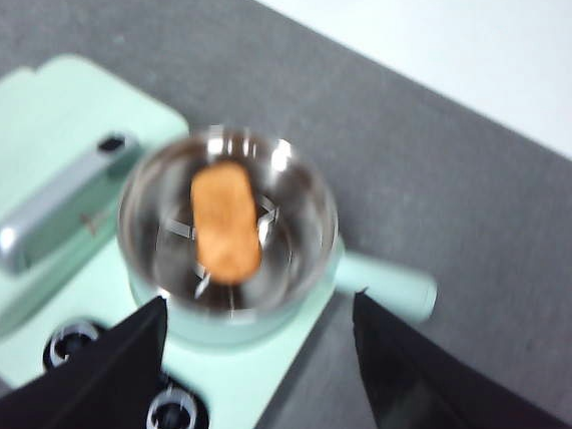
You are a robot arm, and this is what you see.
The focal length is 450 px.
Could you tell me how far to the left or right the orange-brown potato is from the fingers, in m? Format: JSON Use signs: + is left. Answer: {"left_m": 0.026}
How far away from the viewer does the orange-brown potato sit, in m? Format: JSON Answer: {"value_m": 0.327}
